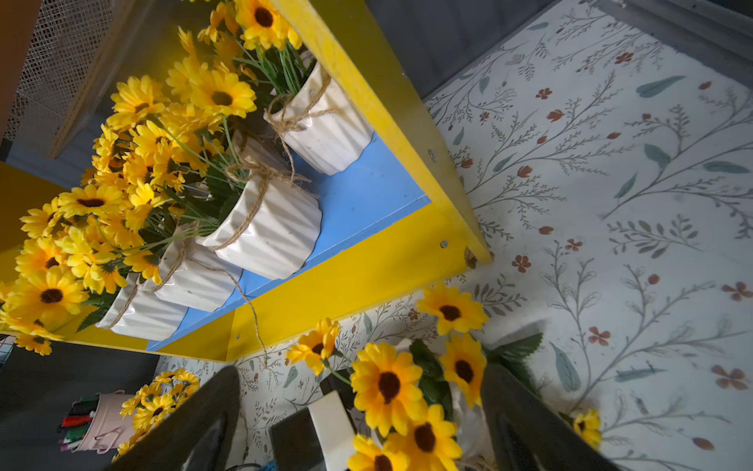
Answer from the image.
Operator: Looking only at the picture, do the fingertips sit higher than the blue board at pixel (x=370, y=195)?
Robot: No.
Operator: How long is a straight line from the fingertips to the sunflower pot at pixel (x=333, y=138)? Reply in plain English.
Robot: I'd put it at 20.7 cm.
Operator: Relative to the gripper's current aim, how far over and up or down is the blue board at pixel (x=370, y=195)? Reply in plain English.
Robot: 0.3 cm right and 0.6 cm up, then it's aligned.
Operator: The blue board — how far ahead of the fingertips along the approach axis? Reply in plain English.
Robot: Around 16.9 cm to go.
